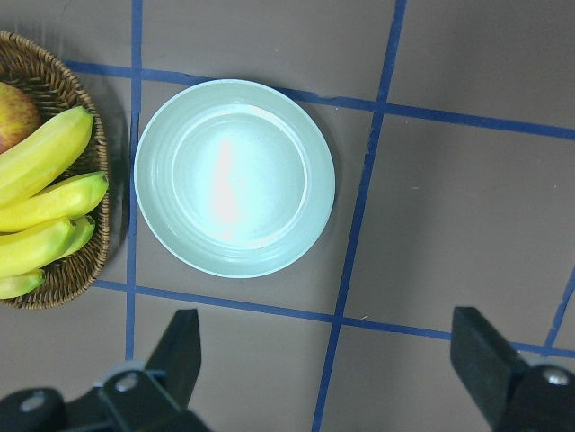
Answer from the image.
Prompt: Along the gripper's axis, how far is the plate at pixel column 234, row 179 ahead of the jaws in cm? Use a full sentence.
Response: Along the gripper's pointing direction, the plate at pixel column 234, row 179 lies ahead of the fingertips by 27.4 centimeters.

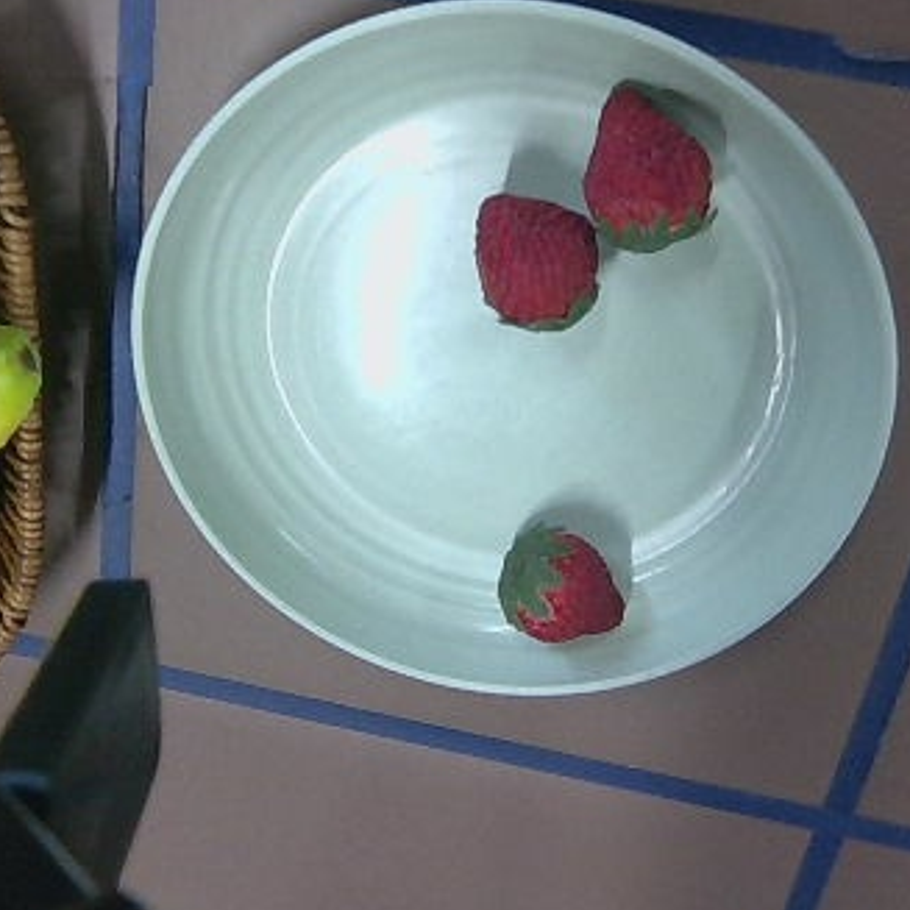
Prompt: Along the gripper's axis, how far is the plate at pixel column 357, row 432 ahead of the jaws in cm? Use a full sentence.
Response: Along the gripper's pointing direction, the plate at pixel column 357, row 432 lies ahead of the fingertips by 20.0 centimeters.

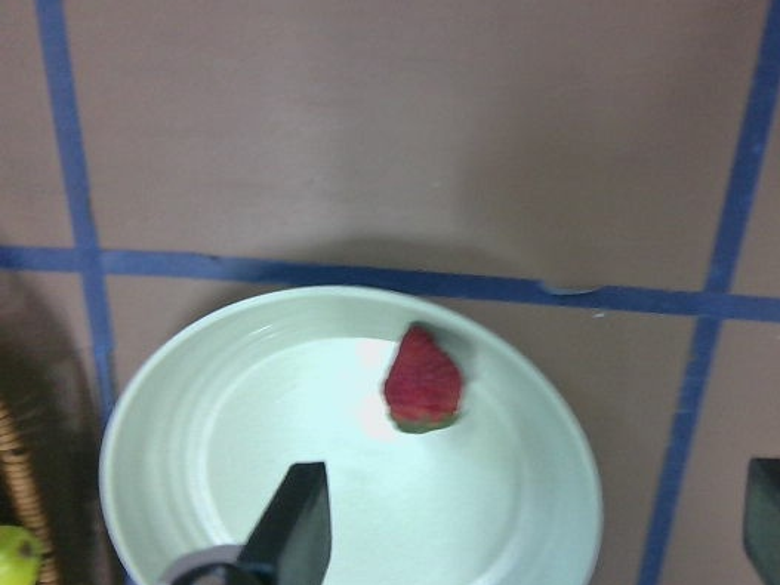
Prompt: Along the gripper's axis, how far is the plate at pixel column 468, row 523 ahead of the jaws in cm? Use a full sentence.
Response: Along the gripper's pointing direction, the plate at pixel column 468, row 523 lies ahead of the fingertips by 11.7 centimeters.

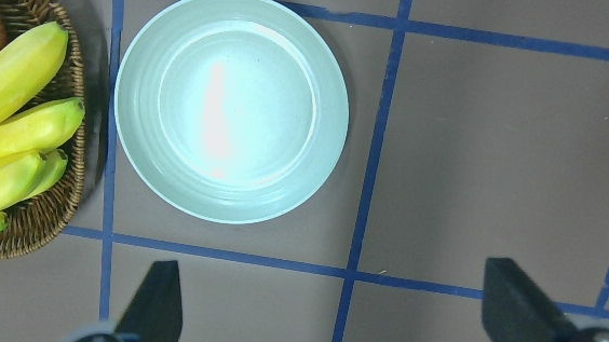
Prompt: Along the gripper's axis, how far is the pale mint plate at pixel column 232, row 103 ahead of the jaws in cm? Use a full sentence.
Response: Along the gripper's pointing direction, the pale mint plate at pixel column 232, row 103 lies ahead of the fingertips by 28.5 centimeters.

